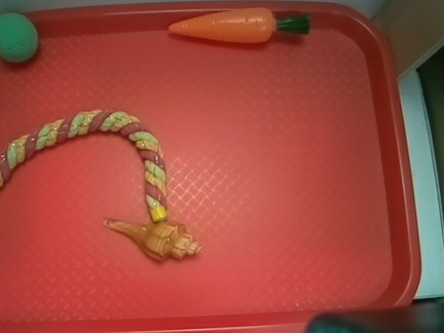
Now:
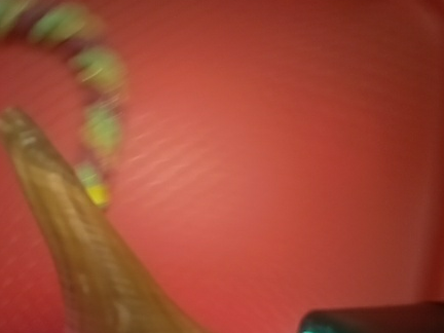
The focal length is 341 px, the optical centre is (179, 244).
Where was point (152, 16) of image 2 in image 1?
[168, 99]
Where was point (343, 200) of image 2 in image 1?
[316, 181]
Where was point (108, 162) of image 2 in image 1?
[162, 192]
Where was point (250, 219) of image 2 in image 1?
[257, 207]
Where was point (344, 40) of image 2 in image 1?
[292, 79]
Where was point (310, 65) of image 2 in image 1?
[273, 102]
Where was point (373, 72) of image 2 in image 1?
[316, 94]
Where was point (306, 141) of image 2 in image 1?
[282, 150]
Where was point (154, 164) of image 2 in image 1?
[190, 187]
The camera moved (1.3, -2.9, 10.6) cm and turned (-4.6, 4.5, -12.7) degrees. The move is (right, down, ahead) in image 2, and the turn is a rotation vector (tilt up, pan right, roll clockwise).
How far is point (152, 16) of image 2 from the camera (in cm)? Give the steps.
Same point in image 1: (168, 99)
Lens distortion: too large to triangulate
Depth by eye ~ 17.7 cm
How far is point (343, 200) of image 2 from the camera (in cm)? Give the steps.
Same point in image 1: (316, 181)
Lens distortion: small
Corrected for the turn = (316, 181) rotated by (4.6, -4.5, 12.7) degrees = (301, 183)
Shift in x = 301 - 343 = -42 px
Pixels from centre = 301 - 179 = 122 px
Depth = (focal length * move right - pixels from centre * move ahead) / shift = (341 * 1.3 - 122 * 10.6) / (-42) = (443.3 - 1293.2) / (-42) = -849.9 / (-42) = 20.2 cm
